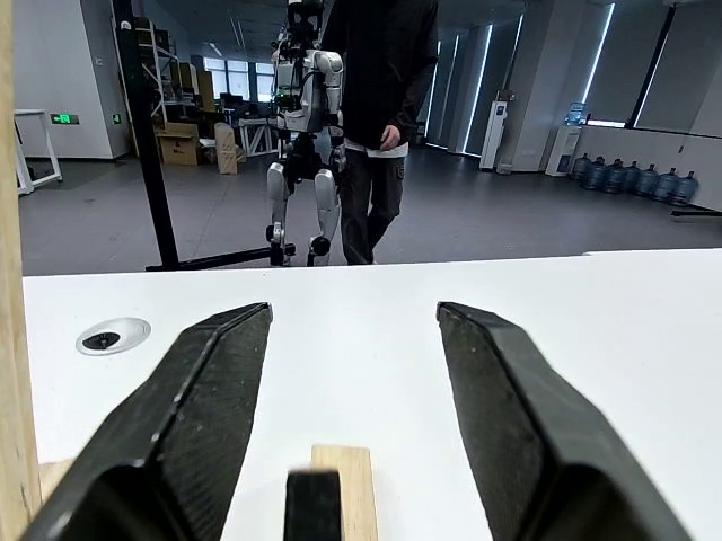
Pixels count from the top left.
Question: Pick the nearer of pixel (81, 398) and pixel (58, 454).
Answer: Of pixel (81, 398) and pixel (58, 454), nearest the camera position is pixel (58, 454).

Question: Pick the nearer of pixel (182, 363) and pixel (387, 485).
Answer: Of pixel (182, 363) and pixel (387, 485), nearest the camera position is pixel (182, 363).

Question: Pick the nearer of pixel (404, 464) and pixel (148, 340).
Answer: Of pixel (404, 464) and pixel (148, 340), nearest the camera position is pixel (404, 464).

Question: How far do you reckon pixel (148, 340) is from pixel (387, 485)?
Answer: Pixel (148, 340) and pixel (387, 485) sit about 0.249 meters from each other.

Question: Find the distance between pixel (123, 355) and the camera.
Answer: By my estimate, pixel (123, 355) is 0.297 meters from the camera.

Question: What is the direct line distance between pixel (58, 454) and pixel (123, 355)?
Answer: The real-world distance between pixel (58, 454) and pixel (123, 355) is approximately 0.099 meters.

